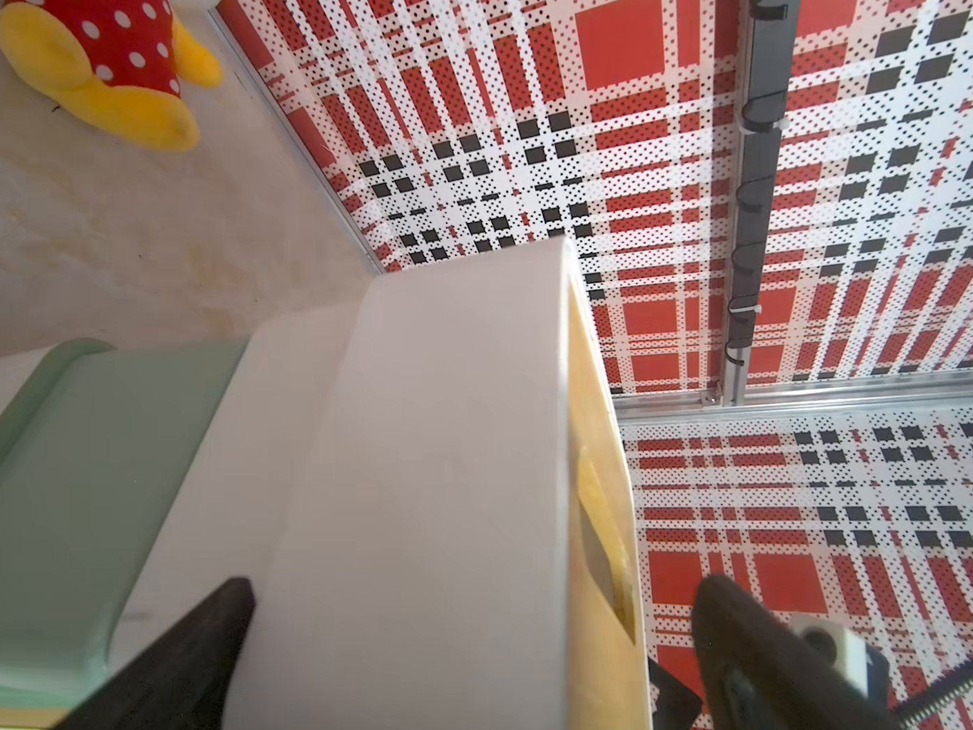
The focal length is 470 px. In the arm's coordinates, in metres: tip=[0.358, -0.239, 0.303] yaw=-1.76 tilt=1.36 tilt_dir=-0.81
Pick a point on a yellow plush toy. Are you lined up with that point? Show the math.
Yellow plush toy: pixel (96, 42)
Going straight down, the gripper lands at: (138, 597)
Gap right in the image ≈ -0.016 m
Gap up in the image ≈ 0.265 m
Image right, in the arm's axes = (cos(yaw), sin(yaw)) = (cos(-1.76), sin(-1.76)) = (-0.188, -0.982)
Image up, in the arm's axes = (-sin(yaw), cos(yaw)) = (0.982, -0.188)
Move = gap right · image right + gap up · image up = -0.016 · (-0.188, -0.982) + 0.265 · (0.982, -0.188) = (0.263, -0.034) m
New position = tip + move = (0.358, -0.239) + (0.263, -0.034) = (0.621, -0.273) m
Length of the move = √(0.263² + (-0.034)²) = 0.265 m
Lined up (within 0.02 m)? 0.265 ≥ 0.02, so no
